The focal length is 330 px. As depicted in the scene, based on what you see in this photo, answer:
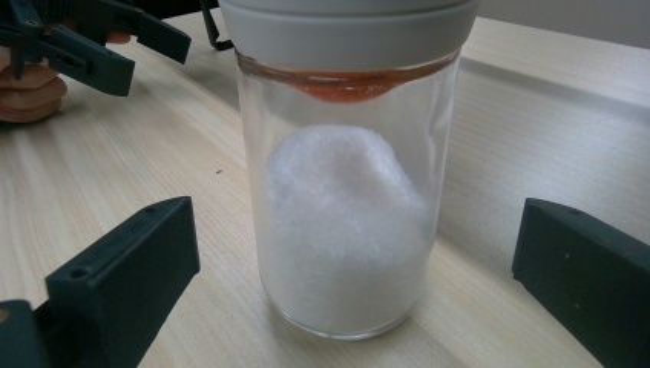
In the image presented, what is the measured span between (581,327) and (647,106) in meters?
0.292

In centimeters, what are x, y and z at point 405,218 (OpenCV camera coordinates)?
(2.6, 1.1, 10.8)

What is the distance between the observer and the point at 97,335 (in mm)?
57

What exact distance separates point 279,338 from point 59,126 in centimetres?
26.4

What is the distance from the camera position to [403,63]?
0.080 m

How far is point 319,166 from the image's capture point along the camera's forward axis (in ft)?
0.313

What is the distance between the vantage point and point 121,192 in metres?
0.207

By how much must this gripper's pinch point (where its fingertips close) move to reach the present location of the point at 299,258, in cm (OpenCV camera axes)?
(-1.7, 1.9, 0.2)

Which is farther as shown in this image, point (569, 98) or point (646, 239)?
point (569, 98)

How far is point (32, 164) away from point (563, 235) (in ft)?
0.995

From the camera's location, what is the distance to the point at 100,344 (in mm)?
57

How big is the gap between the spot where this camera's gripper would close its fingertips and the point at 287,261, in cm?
3.1

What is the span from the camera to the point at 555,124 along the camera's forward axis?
253 mm

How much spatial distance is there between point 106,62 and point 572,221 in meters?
0.268

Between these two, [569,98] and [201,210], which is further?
[569,98]

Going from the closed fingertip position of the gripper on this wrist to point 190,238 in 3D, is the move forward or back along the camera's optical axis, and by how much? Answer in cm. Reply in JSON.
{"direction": "back", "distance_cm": 2.6}

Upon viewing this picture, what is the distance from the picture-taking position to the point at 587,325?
0.073 metres

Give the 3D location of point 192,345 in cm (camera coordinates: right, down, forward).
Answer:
(-5.4, 6.6, 13.4)

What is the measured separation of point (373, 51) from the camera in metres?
0.076

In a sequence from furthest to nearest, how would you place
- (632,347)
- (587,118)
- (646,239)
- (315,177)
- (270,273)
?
(587,118) > (646,239) > (270,273) > (315,177) > (632,347)

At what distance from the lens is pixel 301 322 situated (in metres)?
0.133

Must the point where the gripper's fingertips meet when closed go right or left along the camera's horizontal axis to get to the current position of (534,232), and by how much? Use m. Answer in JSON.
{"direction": "right", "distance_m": 0.044}

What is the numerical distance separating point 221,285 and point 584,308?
135 millimetres

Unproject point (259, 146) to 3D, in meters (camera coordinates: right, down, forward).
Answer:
(-0.020, -0.011, 0.102)

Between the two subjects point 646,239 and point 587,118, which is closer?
point 646,239

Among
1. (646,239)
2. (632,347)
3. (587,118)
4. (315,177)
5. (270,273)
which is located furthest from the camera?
(587,118)

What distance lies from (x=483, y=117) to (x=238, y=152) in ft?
0.632
